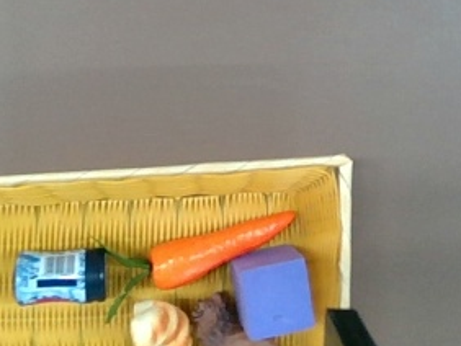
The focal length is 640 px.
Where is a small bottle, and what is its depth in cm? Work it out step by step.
Pixel: (64, 276)
Endpoints: (15, 277), (104, 275)
Size in the image = √((104 - 15)² + (277 - 275)²) = 89 px
Actual size ≈ 7.7 cm
Distance from the camera = focal length · actual size / size in the image = 640 · 7.7 / 89 = 55.4 cm
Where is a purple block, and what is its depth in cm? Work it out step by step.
Pixel: (272, 281)
Endpoints: (264, 248), (281, 334)
Size in the image = √((281 - 264)² + (334 - 248)²) = 88 px
Actual size ≈ 7.6 cm
Distance from the camera = focal length · actual size / size in the image = 640 · 7.6 / 88 = 55.3 cm
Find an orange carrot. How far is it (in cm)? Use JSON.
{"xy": [185, 260], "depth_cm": 56.5}
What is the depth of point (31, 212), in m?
0.590
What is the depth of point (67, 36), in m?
0.592
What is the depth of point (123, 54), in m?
0.596
